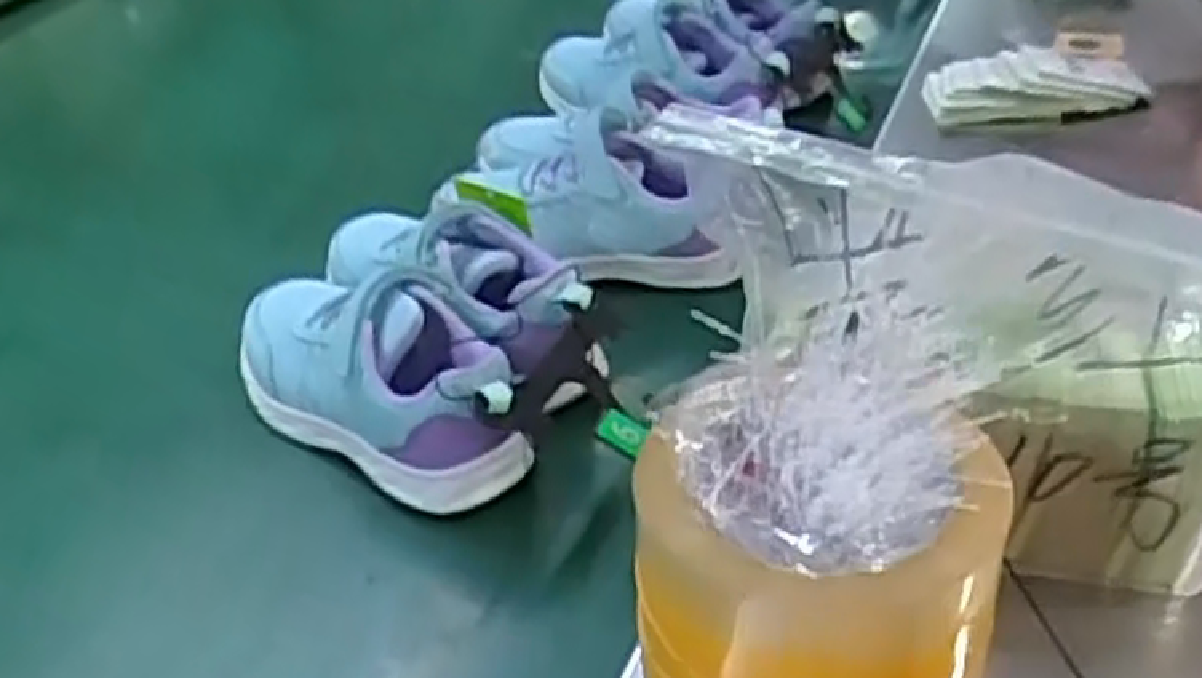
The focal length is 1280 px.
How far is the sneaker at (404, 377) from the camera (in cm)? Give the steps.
Edge pixels: (253, 298), (534, 459)
True size across the view ≈ 15.3 cm
Apparent size = √((534 - 253)² + (459 - 298)²) = 324 px
Depth = focal length · true size / apparent size = 1280 · 15.3 / 324 = 60.4 cm
